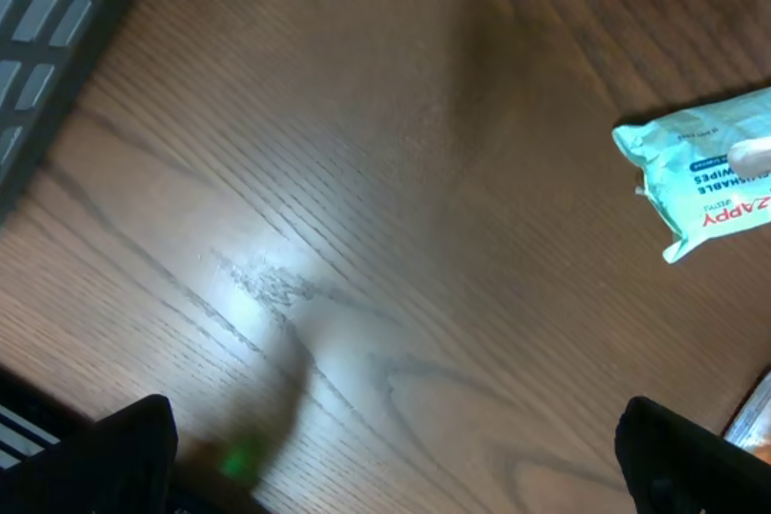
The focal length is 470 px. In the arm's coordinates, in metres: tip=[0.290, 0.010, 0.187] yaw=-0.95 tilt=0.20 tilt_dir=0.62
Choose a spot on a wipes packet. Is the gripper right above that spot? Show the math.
Wipes packet: at (741, 157)
Where the gripper would land: (393, 231)
Gap right in the picture ≈ 0.180 m
Gap up in the picture ≈ 0.049 m
Picture right, in the arm's axes = (cos(yaw), sin(yaw)) = (cos(-0.95), sin(-0.95)) = (0.582, -0.813)
Picture up, in the arm's axes = (-sin(yaw), cos(yaw)) = (0.813, 0.582)
Move = gap right · picture right + gap up · picture up = 0.180 · (0.582, -0.813) + 0.049 · (0.813, 0.582) = (0.145, -0.118) m
Target = tip + move = (0.290, 0.010) + (0.145, -0.118) = (0.435, -0.108) m
Distance to move = √(0.145² + (-0.118)²) = 0.187 m
Lined up (within 0.02 m)? 0.187 ≥ 0.02, so no
